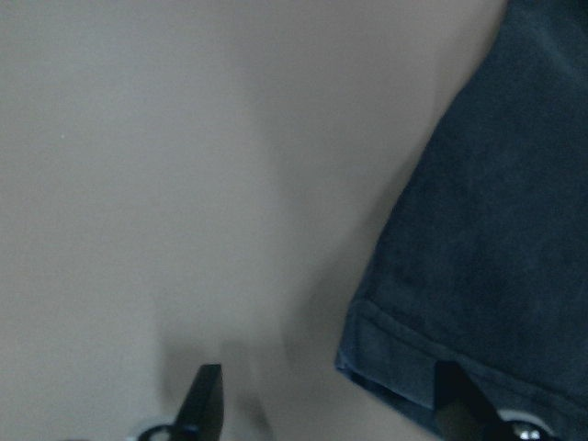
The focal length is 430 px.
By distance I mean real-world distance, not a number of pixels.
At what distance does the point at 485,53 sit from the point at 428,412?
184 mm

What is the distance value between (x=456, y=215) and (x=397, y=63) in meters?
0.08

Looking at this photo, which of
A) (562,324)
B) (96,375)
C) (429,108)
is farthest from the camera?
(429,108)

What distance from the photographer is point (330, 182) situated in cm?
20.1

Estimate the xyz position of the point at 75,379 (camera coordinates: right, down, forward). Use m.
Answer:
(-0.087, 0.062, 0.169)

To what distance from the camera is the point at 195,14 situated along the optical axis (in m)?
0.22

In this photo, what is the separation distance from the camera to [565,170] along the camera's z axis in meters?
0.21

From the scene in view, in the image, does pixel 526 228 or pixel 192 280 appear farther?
pixel 526 228

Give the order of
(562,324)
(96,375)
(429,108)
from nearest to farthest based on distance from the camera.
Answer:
(96,375), (562,324), (429,108)

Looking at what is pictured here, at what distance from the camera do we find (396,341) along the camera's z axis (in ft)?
0.60

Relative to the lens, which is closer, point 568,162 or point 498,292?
point 498,292

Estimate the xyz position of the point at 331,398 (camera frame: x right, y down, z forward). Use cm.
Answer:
(1.5, 7.1, 17.3)

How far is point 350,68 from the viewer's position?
218 millimetres

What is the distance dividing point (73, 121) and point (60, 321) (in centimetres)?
9.4

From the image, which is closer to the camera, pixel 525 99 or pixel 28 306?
pixel 28 306

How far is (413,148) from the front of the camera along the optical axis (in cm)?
21.0

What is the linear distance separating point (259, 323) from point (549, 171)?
163 millimetres

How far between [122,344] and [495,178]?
0.618 feet

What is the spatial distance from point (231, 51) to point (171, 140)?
0.06 meters

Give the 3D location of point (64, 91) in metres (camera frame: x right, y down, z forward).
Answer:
(-0.112, -0.064, 0.209)

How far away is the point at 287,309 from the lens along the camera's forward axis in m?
0.18

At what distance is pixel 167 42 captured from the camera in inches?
8.60

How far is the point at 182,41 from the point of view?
0.22m
